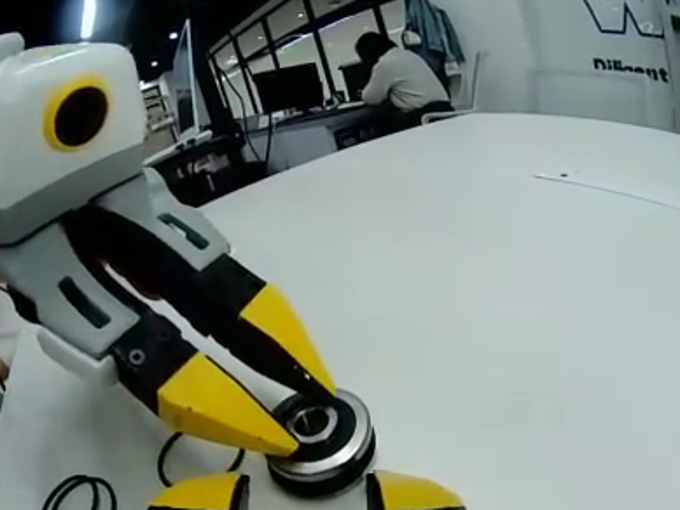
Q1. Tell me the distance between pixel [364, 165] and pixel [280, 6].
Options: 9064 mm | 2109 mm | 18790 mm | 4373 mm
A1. 4373 mm

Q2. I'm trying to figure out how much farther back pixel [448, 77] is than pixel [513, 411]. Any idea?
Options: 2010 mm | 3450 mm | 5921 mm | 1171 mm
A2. 2010 mm

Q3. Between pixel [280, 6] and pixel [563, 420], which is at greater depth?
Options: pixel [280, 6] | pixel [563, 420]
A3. pixel [280, 6]

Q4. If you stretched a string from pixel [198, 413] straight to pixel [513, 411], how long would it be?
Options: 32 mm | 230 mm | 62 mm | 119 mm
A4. 119 mm

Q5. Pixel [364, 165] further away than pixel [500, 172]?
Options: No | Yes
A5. Yes

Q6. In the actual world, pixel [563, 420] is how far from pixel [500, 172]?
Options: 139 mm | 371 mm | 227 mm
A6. 371 mm

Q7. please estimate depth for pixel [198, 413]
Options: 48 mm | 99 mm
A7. 99 mm

